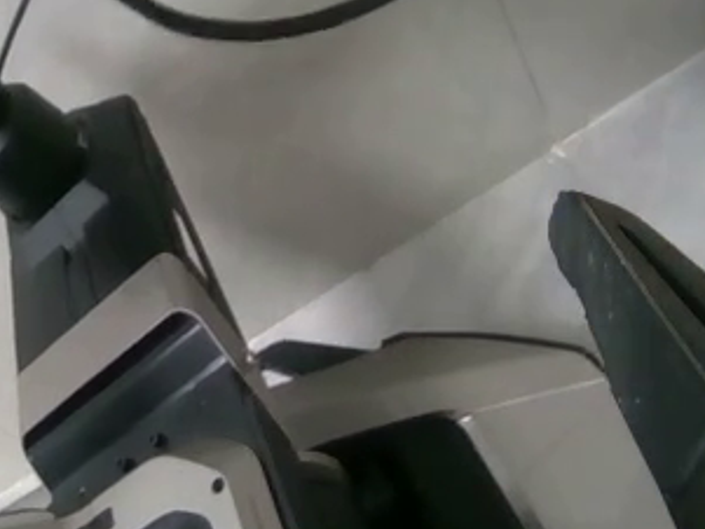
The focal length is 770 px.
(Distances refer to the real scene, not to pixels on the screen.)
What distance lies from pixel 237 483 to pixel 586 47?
0.686 meters

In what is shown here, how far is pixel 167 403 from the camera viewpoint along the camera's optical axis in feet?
1.352

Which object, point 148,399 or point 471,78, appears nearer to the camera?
point 148,399

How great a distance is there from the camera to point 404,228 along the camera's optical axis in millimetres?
984

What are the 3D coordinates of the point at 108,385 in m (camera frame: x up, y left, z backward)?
(-0.068, 0.135, -0.415)

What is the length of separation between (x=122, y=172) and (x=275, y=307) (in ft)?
1.771

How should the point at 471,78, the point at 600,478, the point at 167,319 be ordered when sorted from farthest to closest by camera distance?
1. the point at 471,78
2. the point at 600,478
3. the point at 167,319

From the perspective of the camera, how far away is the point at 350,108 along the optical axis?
2.727 feet

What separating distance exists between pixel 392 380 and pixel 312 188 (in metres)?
0.337

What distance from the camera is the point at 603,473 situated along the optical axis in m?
0.559

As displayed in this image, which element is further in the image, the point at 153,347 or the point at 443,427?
the point at 443,427

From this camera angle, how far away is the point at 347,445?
60.1 cm

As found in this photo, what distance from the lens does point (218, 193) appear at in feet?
2.809

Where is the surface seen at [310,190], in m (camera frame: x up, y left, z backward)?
(0.086, 0.051, -0.897)

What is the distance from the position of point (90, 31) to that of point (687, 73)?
639mm

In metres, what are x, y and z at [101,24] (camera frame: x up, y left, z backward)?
(0.224, 0.231, -0.678)

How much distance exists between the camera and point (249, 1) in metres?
0.712

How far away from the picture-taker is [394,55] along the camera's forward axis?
801 mm

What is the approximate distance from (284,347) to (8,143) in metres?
0.324

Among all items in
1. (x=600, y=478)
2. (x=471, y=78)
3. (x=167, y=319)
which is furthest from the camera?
(x=471, y=78)

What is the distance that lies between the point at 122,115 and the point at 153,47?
0.722ft

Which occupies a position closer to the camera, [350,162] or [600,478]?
[600,478]

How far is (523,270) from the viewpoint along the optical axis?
35.32 inches
